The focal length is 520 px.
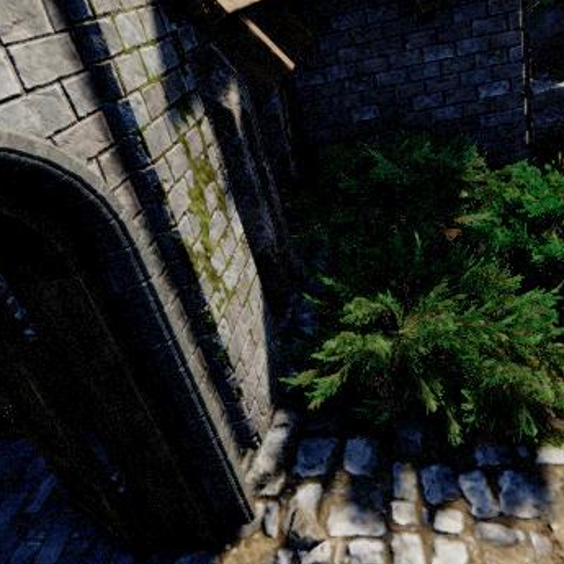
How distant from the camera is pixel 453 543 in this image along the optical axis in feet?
10.7

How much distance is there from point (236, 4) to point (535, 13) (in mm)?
21951

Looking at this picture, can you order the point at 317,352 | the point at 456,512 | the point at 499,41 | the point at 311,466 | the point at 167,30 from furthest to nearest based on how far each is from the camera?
the point at 499,41 → the point at 317,352 → the point at 311,466 → the point at 456,512 → the point at 167,30

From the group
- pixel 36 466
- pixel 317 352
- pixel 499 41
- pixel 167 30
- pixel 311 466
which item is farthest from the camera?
pixel 499 41

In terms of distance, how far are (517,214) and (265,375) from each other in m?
3.37

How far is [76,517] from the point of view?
4033 mm

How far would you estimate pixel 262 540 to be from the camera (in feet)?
11.4

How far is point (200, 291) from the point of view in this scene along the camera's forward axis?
3234 millimetres

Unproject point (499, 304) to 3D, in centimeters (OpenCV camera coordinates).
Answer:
(190, 18, 443)

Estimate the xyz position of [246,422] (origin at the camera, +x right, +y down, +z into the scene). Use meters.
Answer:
(-0.22, 0.93, 3.77)

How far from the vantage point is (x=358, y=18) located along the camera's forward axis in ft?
18.8

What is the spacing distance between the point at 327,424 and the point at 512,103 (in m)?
4.47

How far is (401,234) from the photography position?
489 cm

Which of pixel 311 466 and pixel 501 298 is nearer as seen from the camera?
pixel 311 466

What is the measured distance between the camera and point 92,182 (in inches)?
89.0

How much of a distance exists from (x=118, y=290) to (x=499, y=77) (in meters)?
5.22

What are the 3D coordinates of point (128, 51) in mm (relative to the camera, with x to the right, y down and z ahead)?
(-787, -1208, 2674)

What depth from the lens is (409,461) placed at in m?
3.74

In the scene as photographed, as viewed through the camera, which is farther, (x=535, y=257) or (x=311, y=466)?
(x=535, y=257)

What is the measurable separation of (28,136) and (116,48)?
0.88m

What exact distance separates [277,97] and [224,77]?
4.31 feet

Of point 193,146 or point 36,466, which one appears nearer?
point 193,146

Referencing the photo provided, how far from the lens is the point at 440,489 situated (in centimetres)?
357
